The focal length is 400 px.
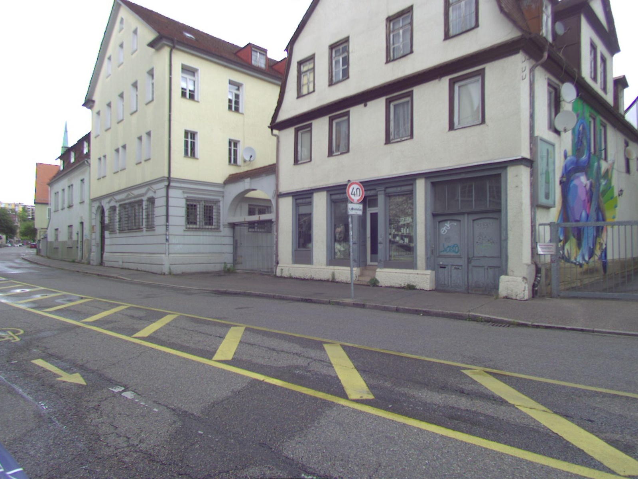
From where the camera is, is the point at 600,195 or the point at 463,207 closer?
the point at 463,207

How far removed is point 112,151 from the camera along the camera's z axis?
23.5 m

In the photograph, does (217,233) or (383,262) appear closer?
(383,262)

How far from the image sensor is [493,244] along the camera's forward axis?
11.5 metres

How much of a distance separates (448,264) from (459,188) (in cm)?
329

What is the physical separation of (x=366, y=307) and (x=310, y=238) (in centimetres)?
673

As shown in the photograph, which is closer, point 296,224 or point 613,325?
point 613,325

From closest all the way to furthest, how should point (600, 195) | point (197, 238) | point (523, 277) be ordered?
point (523, 277)
point (600, 195)
point (197, 238)

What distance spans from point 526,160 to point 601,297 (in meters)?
3.90

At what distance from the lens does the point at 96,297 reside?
11.2m

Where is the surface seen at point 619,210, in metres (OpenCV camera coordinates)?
(12.89, -1.22, 17.84)

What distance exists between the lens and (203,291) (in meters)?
13.7

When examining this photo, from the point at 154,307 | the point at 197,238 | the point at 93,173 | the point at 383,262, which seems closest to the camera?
the point at 154,307

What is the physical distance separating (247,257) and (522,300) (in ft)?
48.3

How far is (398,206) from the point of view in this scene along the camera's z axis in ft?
44.8

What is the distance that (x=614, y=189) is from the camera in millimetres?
17365

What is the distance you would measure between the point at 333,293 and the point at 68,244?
93.9 feet

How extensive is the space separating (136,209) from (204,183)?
4440 millimetres

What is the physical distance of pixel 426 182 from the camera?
41.6 ft

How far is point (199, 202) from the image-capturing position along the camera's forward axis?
20.0 meters

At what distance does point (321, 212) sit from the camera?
619 inches

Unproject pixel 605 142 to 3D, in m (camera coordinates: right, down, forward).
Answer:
(11.68, -3.86, 16.91)

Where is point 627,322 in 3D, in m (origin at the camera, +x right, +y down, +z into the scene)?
(5.95, 1.55, 8.03)
